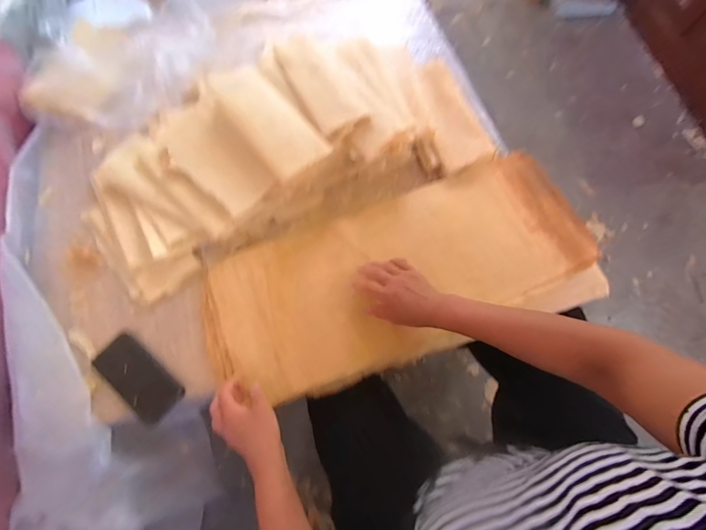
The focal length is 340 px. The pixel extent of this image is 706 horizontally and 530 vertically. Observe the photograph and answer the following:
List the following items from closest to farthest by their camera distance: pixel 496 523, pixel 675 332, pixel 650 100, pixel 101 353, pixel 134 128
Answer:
pixel 496 523
pixel 101 353
pixel 134 128
pixel 675 332
pixel 650 100

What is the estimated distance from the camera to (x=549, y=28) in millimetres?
1648

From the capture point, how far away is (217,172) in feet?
2.121

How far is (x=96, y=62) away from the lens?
2.642ft

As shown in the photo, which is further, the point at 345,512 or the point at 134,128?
the point at 134,128

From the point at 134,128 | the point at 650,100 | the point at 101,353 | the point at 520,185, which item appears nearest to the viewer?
the point at 101,353

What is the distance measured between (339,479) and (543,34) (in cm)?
201.3

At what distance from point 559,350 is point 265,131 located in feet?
1.954

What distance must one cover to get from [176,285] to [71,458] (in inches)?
12.03

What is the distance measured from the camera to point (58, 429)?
54.8cm

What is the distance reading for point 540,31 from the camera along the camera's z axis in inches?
64.17

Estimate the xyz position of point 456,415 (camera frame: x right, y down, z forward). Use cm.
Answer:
(31.2, 45.1, 103.2)

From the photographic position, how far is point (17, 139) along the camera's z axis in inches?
29.46

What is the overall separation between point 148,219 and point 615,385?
0.774 metres

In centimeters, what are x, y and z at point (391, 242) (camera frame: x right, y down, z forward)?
(7.5, -4.4, 66.2)

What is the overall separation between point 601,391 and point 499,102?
1458 mm

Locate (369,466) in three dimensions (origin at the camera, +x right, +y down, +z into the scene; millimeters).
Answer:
(28, 336, 572)

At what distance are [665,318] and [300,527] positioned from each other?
1338mm

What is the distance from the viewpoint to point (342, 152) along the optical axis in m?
0.651

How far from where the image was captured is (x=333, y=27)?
923 mm

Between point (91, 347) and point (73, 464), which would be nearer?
point (73, 464)

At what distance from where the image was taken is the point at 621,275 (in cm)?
121.2
